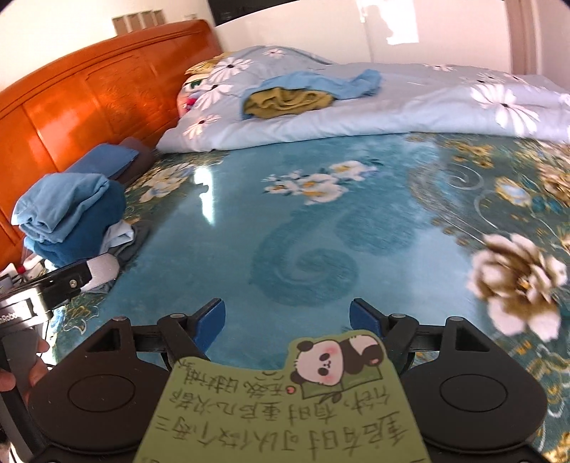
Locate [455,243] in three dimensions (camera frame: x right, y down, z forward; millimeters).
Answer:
(216, 8, 298)

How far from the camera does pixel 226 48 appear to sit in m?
1.561

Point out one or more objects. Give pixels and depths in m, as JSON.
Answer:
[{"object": "bed", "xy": [306, 228], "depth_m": 0.401}, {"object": "headboard", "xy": [89, 103], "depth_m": 0.699}, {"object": "pillow", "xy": [103, 159], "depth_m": 0.706}, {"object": "quilt", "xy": [410, 107], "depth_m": 0.517}]

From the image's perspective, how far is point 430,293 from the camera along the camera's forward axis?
26.0cm

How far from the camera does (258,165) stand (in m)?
0.615

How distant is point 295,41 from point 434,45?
0.929 metres

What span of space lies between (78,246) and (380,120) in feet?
2.167

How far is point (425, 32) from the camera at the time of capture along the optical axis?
1.128 metres

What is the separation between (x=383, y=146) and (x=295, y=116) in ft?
0.810

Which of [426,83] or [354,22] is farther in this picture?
[354,22]

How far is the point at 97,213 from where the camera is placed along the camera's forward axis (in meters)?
0.371

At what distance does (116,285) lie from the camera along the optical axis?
411mm

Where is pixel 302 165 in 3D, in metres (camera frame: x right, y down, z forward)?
(0.027, -0.156, 0.561)

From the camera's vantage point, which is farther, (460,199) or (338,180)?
(338,180)

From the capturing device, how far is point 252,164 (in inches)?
24.88

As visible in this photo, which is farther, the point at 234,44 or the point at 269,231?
the point at 234,44

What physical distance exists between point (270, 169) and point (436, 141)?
386 mm

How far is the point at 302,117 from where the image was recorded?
2.056 feet
